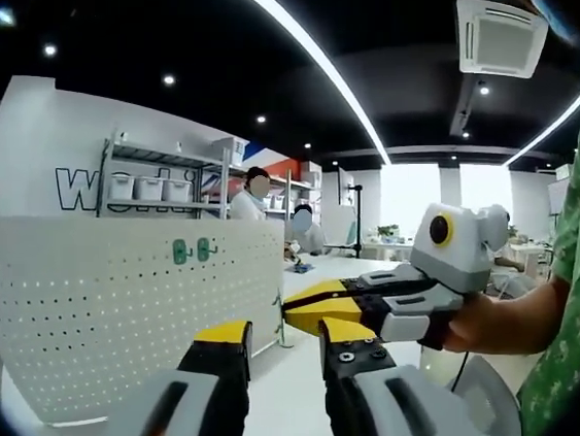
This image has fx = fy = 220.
- What is the true 3D distance from the white table at (285, 390) to the white perforated mounting plate at (122, 307) in cm?
- 37 cm
- What is the true 3D distance from the point at (389, 213) to the point at (309, 299) in cm?
- 559 cm
- What is the true 3D distance from the point at (307, 183) to the point at (299, 96) in cm?
- 208 cm
